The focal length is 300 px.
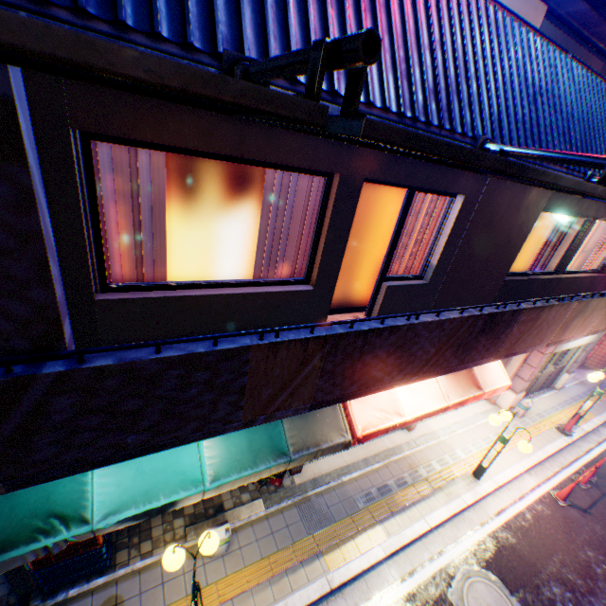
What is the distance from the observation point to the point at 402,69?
259 centimetres

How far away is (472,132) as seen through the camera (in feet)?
9.79

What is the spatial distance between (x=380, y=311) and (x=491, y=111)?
3309mm

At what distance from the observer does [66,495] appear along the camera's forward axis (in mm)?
3699

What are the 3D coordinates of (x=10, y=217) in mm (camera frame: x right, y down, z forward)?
(-1671, -490, 1733)

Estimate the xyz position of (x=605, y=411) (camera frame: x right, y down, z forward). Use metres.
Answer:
(12.25, 4.39, 12.27)

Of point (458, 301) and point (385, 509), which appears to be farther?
point (385, 509)

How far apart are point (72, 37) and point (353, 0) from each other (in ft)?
8.59

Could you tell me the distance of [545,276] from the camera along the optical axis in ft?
26.9

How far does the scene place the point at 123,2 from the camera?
156 centimetres

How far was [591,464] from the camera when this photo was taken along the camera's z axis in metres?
9.40

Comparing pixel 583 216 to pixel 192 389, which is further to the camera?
pixel 583 216

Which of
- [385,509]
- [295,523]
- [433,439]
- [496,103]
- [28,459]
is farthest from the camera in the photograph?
[433,439]

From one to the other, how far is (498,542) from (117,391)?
922cm

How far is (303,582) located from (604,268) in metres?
12.5

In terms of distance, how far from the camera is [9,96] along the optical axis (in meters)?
1.51

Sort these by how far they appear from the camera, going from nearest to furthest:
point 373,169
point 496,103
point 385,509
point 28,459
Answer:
1. point 28,459
2. point 496,103
3. point 373,169
4. point 385,509

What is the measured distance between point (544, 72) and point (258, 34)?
4004 millimetres

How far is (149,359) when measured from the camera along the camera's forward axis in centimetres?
245

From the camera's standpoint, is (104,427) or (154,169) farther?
(154,169)

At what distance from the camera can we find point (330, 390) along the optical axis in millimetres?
3824

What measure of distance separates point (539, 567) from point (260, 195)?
391 inches

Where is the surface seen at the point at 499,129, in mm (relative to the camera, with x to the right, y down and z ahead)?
(2092, -1850, 3227)
